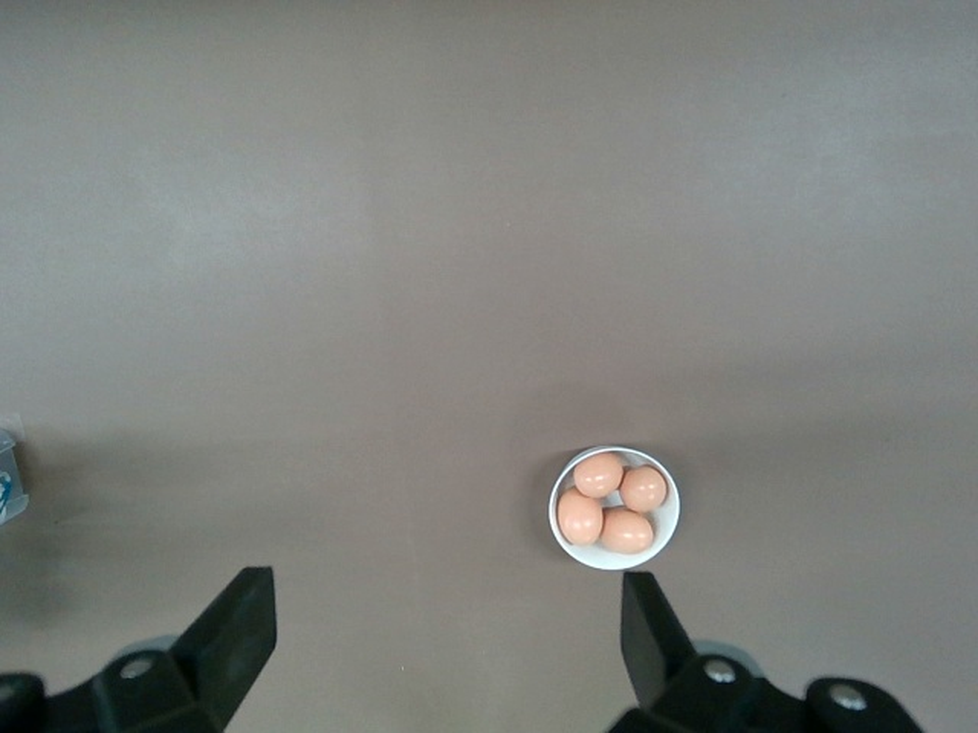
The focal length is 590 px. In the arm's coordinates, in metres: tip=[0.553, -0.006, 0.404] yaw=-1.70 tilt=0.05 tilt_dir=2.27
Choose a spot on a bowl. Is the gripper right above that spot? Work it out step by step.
Bowl: at (592, 556)
Where the gripper would land: (490, 367)
Offset right in the picture: about 0.093 m
Offset up in the picture: about -0.169 m
Picture right, in the arm's axes = (cos(yaw), sin(yaw)) = (cos(-1.70), sin(-1.70)) = (-0.129, -0.992)
Picture up, in the arm's axes = (-sin(yaw), cos(yaw)) = (0.992, -0.129)
Move = offset right * picture right + offset up * picture up = 0.093 * (-0.129, -0.992) + (-0.169) * (0.992, -0.129) = (-0.180, -0.070) m
New position = tip + move = (0.553, -0.006) + (-0.180, -0.070) = (0.373, -0.076) m
Distance to move = sqrt((-0.180)^2 + (-0.070)^2) = 0.193 m
Lined up (within 0.02 m)? 0.193 >= 0.02, so no
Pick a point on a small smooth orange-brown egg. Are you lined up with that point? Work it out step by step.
Small smooth orange-brown egg: at (644, 487)
Where the gripper would land: (490, 367)
Offset right in the picture: about 0.136 m
Offset up in the picture: about -0.102 m
Picture right, in the arm's axes = (cos(yaw), sin(yaw)) = (cos(-1.70), sin(-1.70)) = (-0.129, -0.992)
Picture up, in the arm's axes = (-sin(yaw), cos(yaw)) = (0.992, -0.129)
Move = offset right * picture right + offset up * picture up = 0.136 * (-0.129, -0.992) + (-0.102) * (0.992, -0.129) = (-0.119, -0.122) m
New position = tip + move = (0.553, -0.006) + (-0.119, -0.122) = (0.434, -0.128) m
Distance to move = sqrt((-0.119)^2 + (-0.122)^2) = 0.170 m
Lined up (within 0.02 m)? 0.170 >= 0.02, so no
